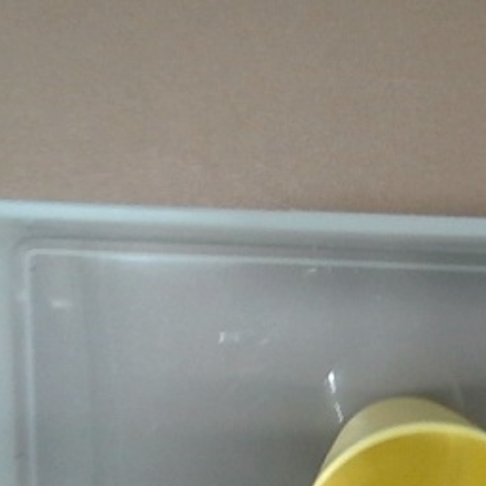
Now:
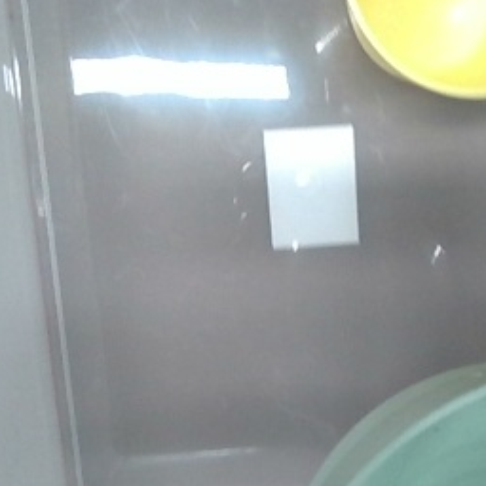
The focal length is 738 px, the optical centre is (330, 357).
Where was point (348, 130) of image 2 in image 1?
out of view
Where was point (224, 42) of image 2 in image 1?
out of view
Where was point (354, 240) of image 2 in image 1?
out of view
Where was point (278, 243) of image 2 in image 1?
out of view
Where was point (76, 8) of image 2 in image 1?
[80, 453]
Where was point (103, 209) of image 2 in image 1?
out of view
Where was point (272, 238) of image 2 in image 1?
out of view
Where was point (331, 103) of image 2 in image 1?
out of view
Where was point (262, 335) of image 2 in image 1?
out of view
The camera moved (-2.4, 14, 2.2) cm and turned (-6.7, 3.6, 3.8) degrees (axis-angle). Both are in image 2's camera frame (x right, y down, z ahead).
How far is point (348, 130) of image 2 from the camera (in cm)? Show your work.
Same point in image 1: out of view, so can't triangulate
Estimated depth ≈ 28.8 cm
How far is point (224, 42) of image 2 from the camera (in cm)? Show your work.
Same point in image 1: out of view, so can't triangulate
Estimated depth ≈ 27.6 cm
